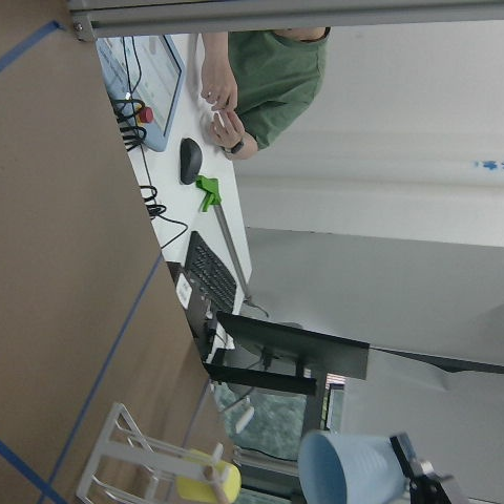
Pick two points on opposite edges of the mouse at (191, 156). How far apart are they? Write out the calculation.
True span ≈ 10.2 cm
Edge pixels: (191, 139), (191, 183)
Span in the image = 183 − 139 = 44 px
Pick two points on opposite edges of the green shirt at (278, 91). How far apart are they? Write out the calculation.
True span ≈ 28.7 cm
Edge pixels: (278, 36), (278, 135)
Span in the image = 135 − 36 = 99 px
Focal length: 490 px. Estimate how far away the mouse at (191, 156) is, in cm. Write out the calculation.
Depth = focal length × true span / span in the image = 490 × 10.2 / 44 = 113.6 cm
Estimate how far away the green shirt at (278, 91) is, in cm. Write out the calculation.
Depth = focal length × true span / span in the image = 490 × 28.7 / 99 = 142.1 cm
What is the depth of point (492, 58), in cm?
222.2
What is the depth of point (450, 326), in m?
2.594
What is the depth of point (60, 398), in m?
0.595
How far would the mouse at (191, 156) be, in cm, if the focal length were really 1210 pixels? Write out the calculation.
Depth = focal length × true span / span in the image = 1210 × 10.2 / 44 = 280.5 cm
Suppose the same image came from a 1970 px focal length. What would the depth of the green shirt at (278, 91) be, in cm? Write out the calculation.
Depth = focal length × true span / span in the image = 1970 × 28.7 / 99 = 571.1 cm
